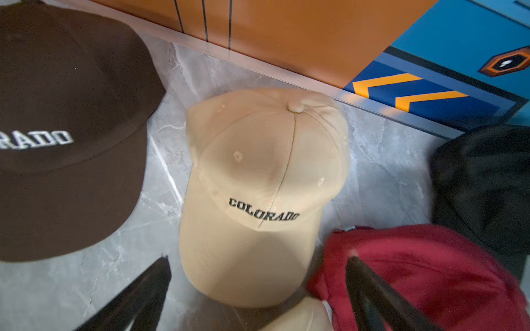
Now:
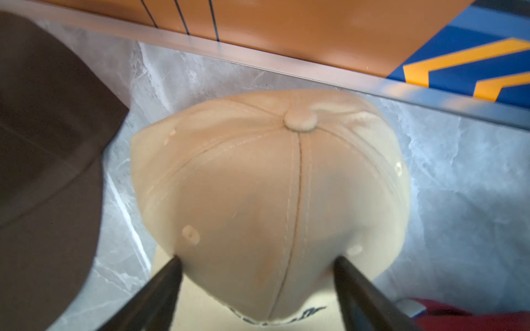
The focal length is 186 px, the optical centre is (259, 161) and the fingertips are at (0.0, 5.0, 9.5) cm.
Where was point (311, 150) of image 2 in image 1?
[300, 122]
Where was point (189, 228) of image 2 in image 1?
[237, 152]
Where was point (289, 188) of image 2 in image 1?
[288, 138]
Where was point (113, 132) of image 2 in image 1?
[156, 106]
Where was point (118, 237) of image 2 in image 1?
[158, 178]
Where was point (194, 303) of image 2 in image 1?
[213, 217]
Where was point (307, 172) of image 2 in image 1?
[297, 132]
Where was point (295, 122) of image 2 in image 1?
[293, 107]
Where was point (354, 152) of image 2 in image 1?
[322, 127]
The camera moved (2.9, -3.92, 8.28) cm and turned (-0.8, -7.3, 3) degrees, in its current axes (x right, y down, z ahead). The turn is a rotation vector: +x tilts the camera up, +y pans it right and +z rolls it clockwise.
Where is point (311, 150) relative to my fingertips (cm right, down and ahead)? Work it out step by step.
Same point in image 1: (300, 122)
Lens distortion: small, but non-square pixels can throw off triangulation
Depth ≈ 8.7 cm
Right of the camera = (x - centre x) × depth / focal length = (311 - 259) × 8.7 / 186 = 2.4 cm
Down from the camera = (y - centre y) × depth / focal length = (150 - 161) × 8.7 / 186 = -0.5 cm
Offset = (right, down, depth) - fingertips = (2.4, -0.5, 8.7) - (0.0, 5.0, 9.5) = (2.4, -5.5, -0.8) cm
Between the fingers? no
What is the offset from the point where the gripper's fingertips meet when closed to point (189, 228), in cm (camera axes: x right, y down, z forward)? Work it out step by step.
Same point in image 1: (237, 152)
Lens distortion: small
Corrected for the turn = (237, 152) rotated by (0.8, 7.3, -3) degrees = (260, 150)
Disparity in y = 150 - 228 = -78 px
Pixels from centre = 150 - 161 = -11 px
Depth = (focal length × move down - pixels from centre × move ahead) / disparity = (186 × (-3.92) - (-11) × 8.28) / (-78) = (-729.12 - (-91.08)) / (-78) = -638.04 / (-78) = 8.2 cm
Right of the camera ≈ -3.1 cm
Down from the camera ≈ 2.7 cm
Offset = (right, down, depth) - fingertips = (-3.1, 2.7, 8.2) - (0.0, 5.0, 9.5) = (-3.1, -2.3, -1.3) cm
Between the fingers? no
